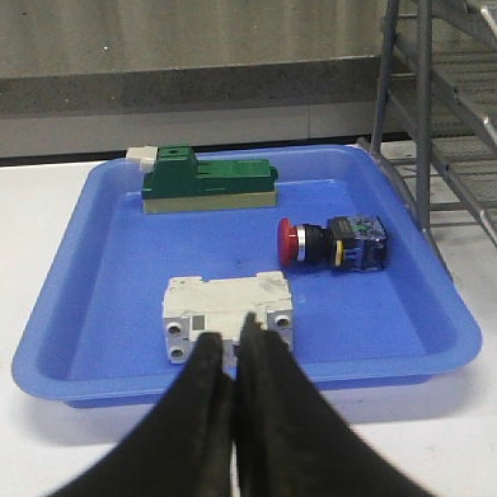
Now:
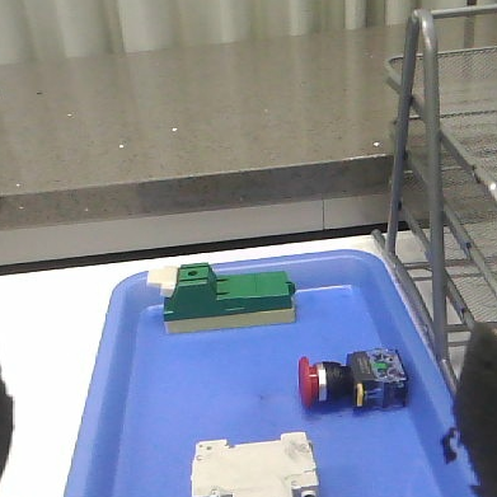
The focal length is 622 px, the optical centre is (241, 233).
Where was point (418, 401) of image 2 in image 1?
[397, 259]
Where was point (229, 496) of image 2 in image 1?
[201, 316]
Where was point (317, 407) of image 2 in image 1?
[295, 267]
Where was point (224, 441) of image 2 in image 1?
[198, 277]
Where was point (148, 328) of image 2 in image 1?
[125, 209]
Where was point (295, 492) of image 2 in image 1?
[269, 315]
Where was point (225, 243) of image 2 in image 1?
[209, 147]
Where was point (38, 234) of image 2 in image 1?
[16, 125]
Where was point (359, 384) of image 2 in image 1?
[338, 241]
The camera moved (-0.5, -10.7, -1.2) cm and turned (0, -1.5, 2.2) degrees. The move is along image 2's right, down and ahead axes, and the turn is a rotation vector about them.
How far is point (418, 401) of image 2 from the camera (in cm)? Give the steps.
Same point in image 1: (397, 259)
Lens distortion: small
Corrected for the turn = (397, 259) rotated by (0, 1.5, -2.2) degrees = (415, 253)
Shift in y = 253 − 401 = -148 px
Pixels from centre = 253 − 233 = 20 px
Depth = (focal length × move down − pixels from centre × move ahead) ÷ shift = (622 × (-10.7) − 20 × (-1.2)) ÷ (-148) = (-6655.4 − (-24)) ÷ (-148) = -6631.4 ÷ (-148) = 44.8 cm
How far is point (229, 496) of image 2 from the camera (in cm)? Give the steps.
Same point in image 1: (201, 316)
Lens distortion: small
Corrected for the turn = (201, 316) rotated by (0, 1.5, -2.2) degrees = (221, 317)
Shift in y = 317 − 496 = -179 px
Pixels from centre = 317 − 233 = 84 px
Depth = (focal length × move down − pixels from centre × move ahead) ÷ shift = (622 × (-10.7) − 84 × (-1.2)) ÷ (-179) = (-6655.4 − (-100.8)) ÷ (-179) = -6554.6 ÷ (-179) = 36.6 cm
